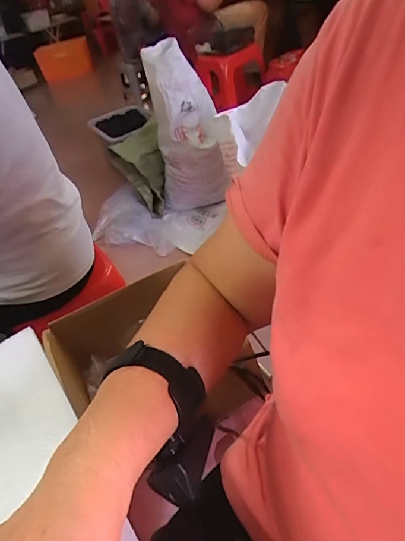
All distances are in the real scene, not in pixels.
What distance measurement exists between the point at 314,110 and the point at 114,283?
2.676 feet

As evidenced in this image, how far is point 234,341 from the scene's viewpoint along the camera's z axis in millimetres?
360

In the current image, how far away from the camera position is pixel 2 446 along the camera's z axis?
32.5 cm

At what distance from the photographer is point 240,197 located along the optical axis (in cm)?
29.3

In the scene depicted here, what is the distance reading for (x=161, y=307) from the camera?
1.144 feet

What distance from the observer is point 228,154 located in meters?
1.413

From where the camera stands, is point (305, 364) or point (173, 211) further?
point (173, 211)

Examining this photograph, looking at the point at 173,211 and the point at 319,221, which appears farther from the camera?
the point at 173,211

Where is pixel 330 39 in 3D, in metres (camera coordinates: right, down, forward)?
(0.070, -0.126, 0.217)

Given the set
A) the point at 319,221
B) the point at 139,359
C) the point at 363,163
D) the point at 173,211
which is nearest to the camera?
the point at 363,163

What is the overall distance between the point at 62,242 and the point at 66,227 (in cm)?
3.3

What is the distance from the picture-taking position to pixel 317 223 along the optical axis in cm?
22.9

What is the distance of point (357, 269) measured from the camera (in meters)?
0.212

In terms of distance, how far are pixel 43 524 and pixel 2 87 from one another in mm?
610

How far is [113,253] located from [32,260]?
97.4cm

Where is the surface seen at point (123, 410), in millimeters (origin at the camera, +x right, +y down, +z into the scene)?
(-49, 87, 247)

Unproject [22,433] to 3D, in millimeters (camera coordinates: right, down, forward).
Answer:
(-150, 135, 331)

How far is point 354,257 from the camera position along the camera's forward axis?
0.213 meters

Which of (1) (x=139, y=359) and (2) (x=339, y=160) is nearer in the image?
(2) (x=339, y=160)

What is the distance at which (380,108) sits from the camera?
0.196 m

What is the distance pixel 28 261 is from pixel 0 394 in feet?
1.513

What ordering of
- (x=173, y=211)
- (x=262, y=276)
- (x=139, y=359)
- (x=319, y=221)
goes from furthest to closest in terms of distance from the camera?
(x=173, y=211) > (x=262, y=276) > (x=139, y=359) > (x=319, y=221)

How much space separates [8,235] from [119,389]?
0.570 meters
